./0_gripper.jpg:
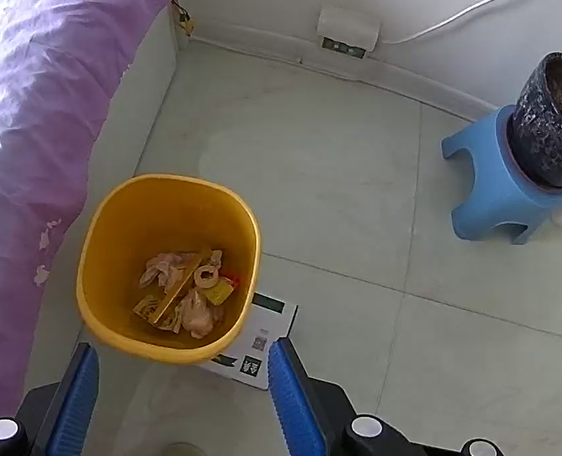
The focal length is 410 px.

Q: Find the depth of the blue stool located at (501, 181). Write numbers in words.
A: seventy-eight centimetres
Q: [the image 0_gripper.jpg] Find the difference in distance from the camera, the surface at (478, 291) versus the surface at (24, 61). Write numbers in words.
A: fifty-two centimetres
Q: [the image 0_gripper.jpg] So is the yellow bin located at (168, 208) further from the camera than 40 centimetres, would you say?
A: yes
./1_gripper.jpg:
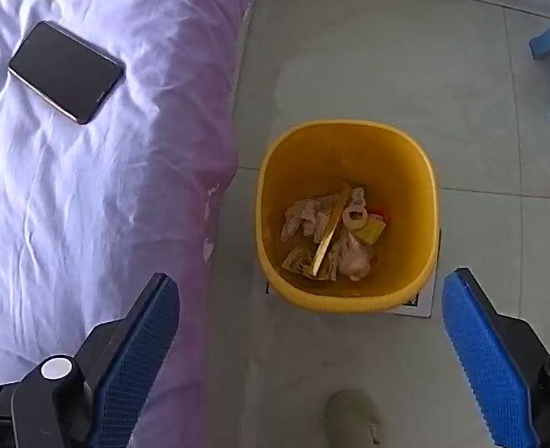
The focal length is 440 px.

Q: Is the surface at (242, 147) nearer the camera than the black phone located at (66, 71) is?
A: no
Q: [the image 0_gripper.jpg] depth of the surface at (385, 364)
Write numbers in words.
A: eighty-three centimetres
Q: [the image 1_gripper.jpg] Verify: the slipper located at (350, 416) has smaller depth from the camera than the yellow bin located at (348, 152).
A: no
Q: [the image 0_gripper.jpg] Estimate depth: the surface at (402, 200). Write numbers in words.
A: ninety-six centimetres
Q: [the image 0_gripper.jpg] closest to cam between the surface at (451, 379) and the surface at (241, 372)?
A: the surface at (241, 372)
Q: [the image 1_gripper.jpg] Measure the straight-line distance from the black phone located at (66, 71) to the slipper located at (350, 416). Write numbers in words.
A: seventy-three centimetres
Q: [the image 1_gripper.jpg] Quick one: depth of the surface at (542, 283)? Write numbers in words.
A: eighty-four centimetres
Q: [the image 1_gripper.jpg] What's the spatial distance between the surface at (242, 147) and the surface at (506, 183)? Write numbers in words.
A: fifty-nine centimetres
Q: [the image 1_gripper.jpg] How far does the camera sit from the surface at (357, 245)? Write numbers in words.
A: sixty-six centimetres
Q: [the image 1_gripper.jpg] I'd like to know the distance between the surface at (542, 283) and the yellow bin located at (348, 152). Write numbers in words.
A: sixty centimetres
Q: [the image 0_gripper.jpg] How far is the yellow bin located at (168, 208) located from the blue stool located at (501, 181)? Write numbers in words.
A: sixty-seven centimetres
